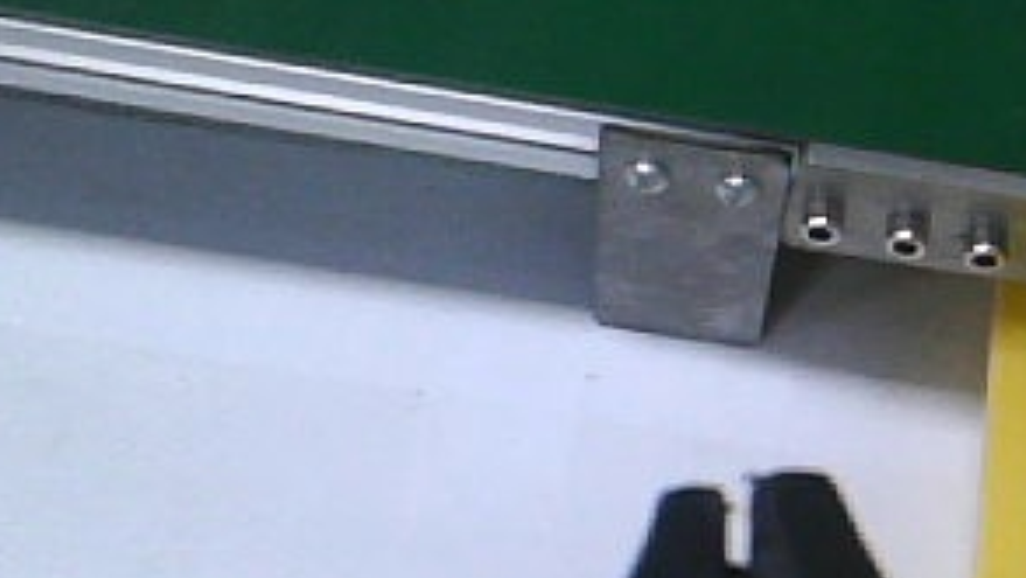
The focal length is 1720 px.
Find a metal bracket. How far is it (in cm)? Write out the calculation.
Pixel: (688, 204)
Edge pixels: (598, 225), (775, 248)
Size in the image = √((775 − 598)² + (248 − 225)²) = 178 px
Physical size ≈ 3.2 cm
Distance from the camera = focal length × physical size / size in the image = 1720 × 3.2 / 178 = 30.9 cm
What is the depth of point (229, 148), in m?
0.354
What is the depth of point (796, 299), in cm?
35.1
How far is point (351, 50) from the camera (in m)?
0.289
